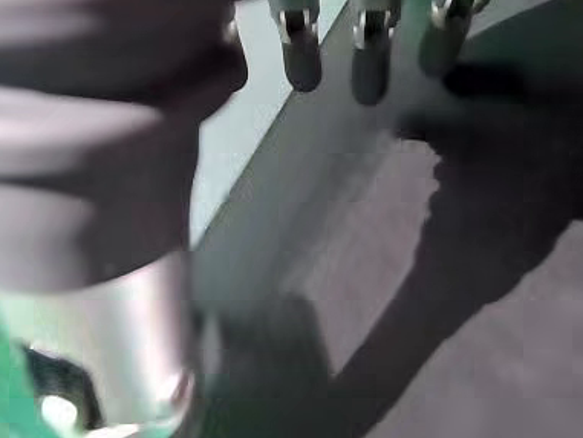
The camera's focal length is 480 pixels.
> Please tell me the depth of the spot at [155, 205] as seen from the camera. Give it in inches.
Depth: 2.4 inches.
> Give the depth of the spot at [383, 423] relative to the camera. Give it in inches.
Close to 4.4 inches.
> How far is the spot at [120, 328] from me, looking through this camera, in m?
0.070 meters, roughly.
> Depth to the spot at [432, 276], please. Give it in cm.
That's 11.7 centimeters.
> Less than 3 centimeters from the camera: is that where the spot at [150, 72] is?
no
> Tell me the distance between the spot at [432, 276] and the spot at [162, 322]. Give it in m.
That's roughly 0.069 meters.
